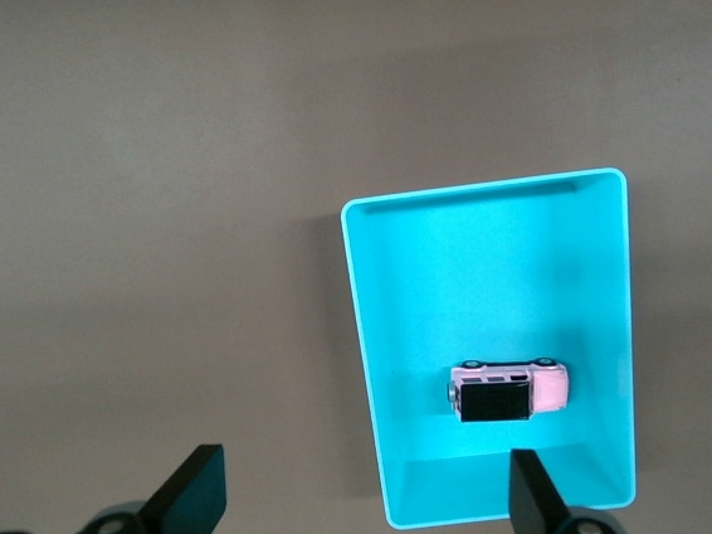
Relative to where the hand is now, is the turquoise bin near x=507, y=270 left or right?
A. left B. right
B.
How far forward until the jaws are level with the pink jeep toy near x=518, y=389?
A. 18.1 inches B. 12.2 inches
B.
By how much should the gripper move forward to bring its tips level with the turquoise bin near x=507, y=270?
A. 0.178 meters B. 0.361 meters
B.
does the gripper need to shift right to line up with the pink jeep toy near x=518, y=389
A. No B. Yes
B.
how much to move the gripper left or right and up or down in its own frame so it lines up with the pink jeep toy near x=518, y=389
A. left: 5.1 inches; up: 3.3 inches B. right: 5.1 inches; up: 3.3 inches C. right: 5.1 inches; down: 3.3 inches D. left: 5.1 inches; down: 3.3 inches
C.
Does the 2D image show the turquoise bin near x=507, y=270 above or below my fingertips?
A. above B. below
A.
